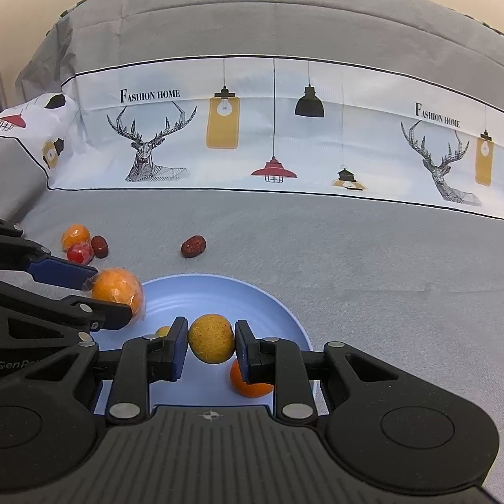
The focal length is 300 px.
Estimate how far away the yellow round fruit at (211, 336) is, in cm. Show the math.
Real size: about 2.4 cm
Edges: (211, 314), (211, 363)
Size in pixels = 363 - 314 = 49 px
Distance from the camera = focal length * real size / size in pixels = 300 * 2.4 / 49 = 14.7 cm
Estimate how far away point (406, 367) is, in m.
0.21
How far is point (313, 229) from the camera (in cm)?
38.1
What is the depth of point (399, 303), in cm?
27.2
